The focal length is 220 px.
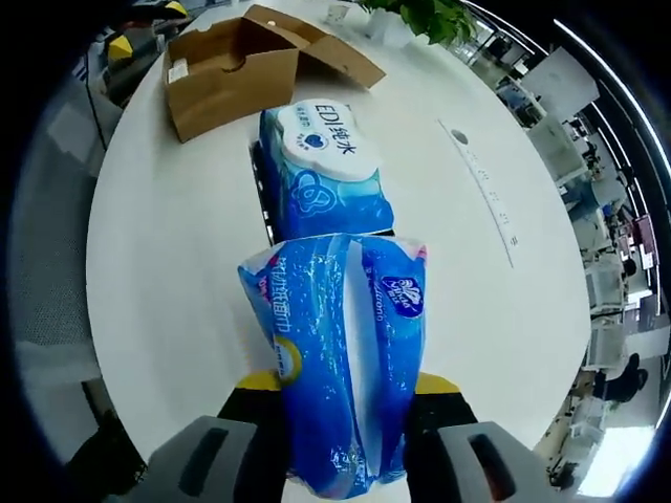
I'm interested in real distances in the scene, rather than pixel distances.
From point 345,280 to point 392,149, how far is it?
246 millimetres

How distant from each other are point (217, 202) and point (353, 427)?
8.26 inches

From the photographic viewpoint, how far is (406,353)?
7.8 centimetres

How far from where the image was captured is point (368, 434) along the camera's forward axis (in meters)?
0.07

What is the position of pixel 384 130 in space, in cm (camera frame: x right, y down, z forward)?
(5.2, -19.5, 26.2)

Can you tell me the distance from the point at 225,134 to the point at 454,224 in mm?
304

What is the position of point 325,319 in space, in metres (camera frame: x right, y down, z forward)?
(-0.007, 0.017, 0.074)

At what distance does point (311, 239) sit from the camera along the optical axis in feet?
0.29

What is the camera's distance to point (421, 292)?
90 millimetres

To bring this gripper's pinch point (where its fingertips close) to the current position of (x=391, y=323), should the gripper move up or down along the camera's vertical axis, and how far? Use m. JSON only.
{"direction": "up", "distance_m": 0.035}

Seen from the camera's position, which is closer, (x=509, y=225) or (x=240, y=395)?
(x=240, y=395)

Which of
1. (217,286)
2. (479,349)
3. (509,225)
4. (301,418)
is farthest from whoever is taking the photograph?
(509,225)

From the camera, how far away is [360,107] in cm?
26.3

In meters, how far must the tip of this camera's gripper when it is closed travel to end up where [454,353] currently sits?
0.15

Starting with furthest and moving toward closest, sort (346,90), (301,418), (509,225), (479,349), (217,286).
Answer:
1. (509,225)
2. (346,90)
3. (479,349)
4. (217,286)
5. (301,418)

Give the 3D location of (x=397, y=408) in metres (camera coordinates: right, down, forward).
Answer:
(0.019, 0.052, 0.071)

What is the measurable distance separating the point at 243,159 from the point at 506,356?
421mm

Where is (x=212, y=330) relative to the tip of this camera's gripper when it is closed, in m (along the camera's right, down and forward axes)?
(-0.124, -0.004, 0.029)

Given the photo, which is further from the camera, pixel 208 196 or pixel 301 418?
pixel 208 196

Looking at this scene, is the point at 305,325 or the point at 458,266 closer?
the point at 305,325

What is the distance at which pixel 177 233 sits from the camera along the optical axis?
163 millimetres

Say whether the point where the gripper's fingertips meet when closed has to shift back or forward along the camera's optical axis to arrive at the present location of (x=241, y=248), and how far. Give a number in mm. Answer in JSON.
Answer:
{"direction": "forward", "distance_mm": 51}

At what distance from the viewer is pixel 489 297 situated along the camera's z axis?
0.819ft

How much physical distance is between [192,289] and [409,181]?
0.859 ft

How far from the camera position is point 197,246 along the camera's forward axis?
167 mm

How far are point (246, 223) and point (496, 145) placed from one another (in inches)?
21.38

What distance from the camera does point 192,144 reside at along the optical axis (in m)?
0.18
